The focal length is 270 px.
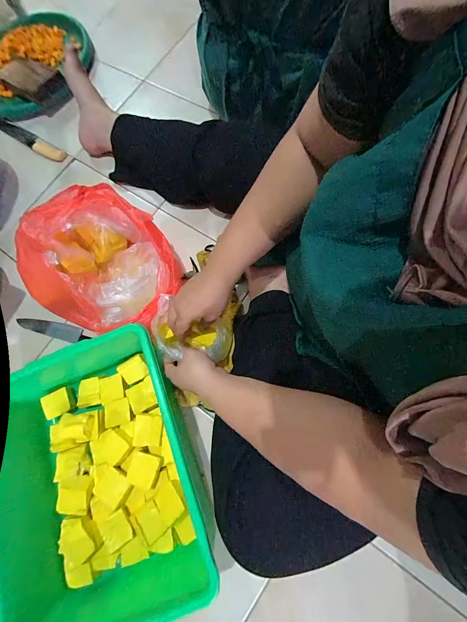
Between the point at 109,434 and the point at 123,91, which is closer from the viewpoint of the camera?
the point at 109,434

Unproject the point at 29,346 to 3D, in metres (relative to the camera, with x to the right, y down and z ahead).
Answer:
(-0.449, 0.077, 0.583)

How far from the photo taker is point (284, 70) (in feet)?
1.509

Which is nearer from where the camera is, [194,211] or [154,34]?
[194,211]

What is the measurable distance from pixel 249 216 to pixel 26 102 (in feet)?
2.766

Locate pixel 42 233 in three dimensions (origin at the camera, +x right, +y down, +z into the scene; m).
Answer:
(-0.311, -0.126, 0.433)

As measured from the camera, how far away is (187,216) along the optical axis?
0.615 m

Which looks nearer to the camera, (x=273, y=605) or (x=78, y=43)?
(x=273, y=605)

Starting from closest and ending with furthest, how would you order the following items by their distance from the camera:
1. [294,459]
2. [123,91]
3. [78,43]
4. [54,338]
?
[294,459] → [54,338] → [123,91] → [78,43]

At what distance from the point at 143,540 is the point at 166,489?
74 mm

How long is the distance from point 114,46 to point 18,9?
362 mm

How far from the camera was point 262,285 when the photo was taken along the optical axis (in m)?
0.495

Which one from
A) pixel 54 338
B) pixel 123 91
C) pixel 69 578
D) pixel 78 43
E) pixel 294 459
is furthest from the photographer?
pixel 78 43

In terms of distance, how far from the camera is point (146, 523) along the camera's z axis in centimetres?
42.3

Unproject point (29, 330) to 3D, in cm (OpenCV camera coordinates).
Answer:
(-45.5, 4.3, 58.9)

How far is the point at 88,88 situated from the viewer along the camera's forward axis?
2.060 feet

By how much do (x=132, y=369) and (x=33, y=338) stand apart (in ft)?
0.877

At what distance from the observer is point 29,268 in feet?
1.602

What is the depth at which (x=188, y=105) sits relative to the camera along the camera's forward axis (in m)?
0.712

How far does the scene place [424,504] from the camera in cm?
18.1

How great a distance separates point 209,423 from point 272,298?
0.845 ft

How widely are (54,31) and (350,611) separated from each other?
155.1cm

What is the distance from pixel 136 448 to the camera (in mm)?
460
